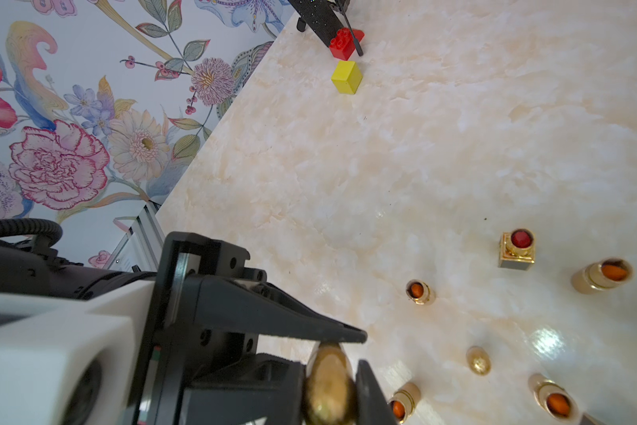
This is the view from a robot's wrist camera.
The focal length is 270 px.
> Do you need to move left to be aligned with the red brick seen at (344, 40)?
no
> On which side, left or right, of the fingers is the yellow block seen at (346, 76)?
right
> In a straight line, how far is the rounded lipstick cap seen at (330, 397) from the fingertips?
2.1 cm
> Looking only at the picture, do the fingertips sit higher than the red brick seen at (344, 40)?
no
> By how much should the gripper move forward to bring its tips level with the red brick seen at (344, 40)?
42.3 cm
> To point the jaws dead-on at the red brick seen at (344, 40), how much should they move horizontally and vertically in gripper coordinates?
2.0 cm right, 14.6 cm up
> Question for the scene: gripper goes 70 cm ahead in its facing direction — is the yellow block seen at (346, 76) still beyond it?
no
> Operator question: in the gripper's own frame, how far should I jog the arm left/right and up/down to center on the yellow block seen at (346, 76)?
2.1 cm right, 9.9 cm up
